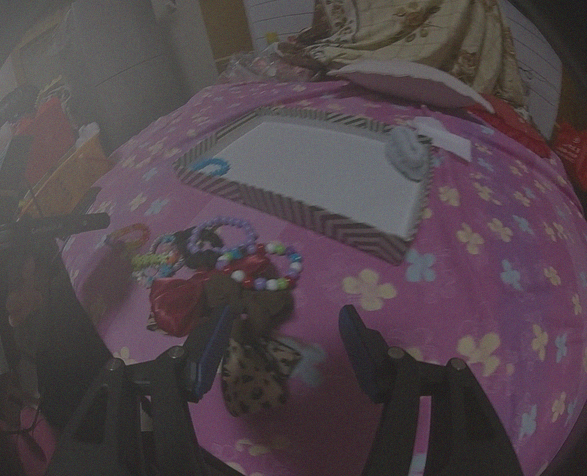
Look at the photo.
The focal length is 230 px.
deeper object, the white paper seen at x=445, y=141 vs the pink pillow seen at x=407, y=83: The pink pillow.
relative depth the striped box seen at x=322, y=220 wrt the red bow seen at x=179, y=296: 0.05 m.
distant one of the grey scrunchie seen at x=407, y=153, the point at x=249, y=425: The grey scrunchie seen at x=407, y=153.
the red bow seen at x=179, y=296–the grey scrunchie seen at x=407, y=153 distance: 0.28 m.
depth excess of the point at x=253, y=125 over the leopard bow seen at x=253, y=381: 0.27 m.
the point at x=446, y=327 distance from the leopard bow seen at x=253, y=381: 0.16 m.
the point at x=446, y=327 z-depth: 0.14 m.
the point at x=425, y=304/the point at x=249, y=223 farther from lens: The point at x=249, y=223.
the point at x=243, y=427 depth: 0.13 m.
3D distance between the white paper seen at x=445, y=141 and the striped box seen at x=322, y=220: 0.31 m.
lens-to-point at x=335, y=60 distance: 0.63 m.
